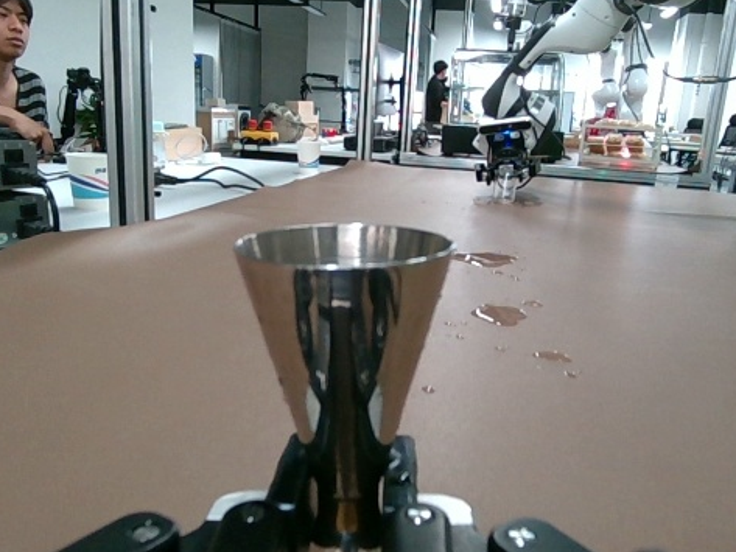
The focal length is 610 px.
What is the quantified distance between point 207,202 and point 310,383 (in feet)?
3.291

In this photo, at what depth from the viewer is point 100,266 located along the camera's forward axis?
1.980 ft

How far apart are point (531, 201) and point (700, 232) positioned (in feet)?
1.160

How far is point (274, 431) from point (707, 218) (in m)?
1.107

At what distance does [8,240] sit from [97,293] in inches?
9.59

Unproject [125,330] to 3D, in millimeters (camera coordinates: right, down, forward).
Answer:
(-178, 40, 449)

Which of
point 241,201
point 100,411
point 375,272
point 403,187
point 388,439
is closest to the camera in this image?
point 375,272

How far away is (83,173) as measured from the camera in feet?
3.103

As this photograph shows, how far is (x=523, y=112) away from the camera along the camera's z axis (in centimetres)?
128.6

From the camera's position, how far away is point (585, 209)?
118.0cm

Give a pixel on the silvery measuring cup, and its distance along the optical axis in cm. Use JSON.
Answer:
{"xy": [339, 352], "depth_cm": 11.4}

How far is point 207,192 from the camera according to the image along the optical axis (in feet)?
3.930

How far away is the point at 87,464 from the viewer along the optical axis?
0.935 feet

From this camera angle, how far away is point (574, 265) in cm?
71.9

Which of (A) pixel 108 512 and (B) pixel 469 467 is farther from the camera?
(B) pixel 469 467

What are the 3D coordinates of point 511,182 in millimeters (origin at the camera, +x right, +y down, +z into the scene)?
(310, -202, 1292)

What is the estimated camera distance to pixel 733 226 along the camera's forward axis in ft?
3.534

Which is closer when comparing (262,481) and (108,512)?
(108,512)
